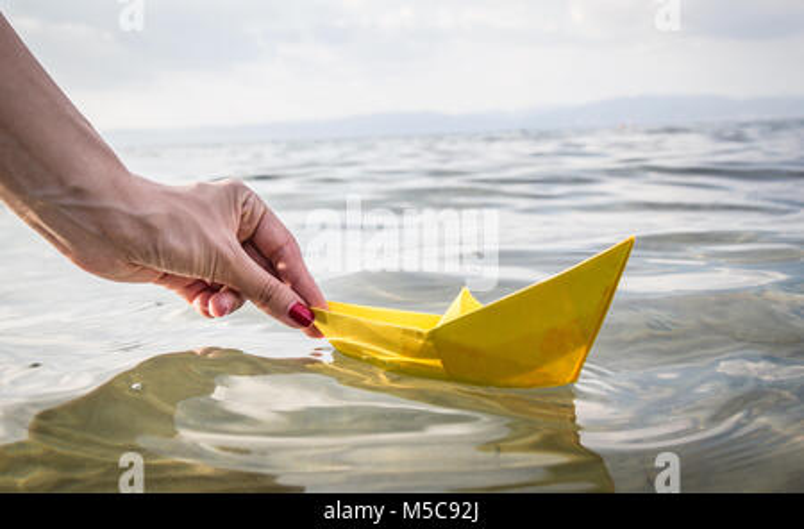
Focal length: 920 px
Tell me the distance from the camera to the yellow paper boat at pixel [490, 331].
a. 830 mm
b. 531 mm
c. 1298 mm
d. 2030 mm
b

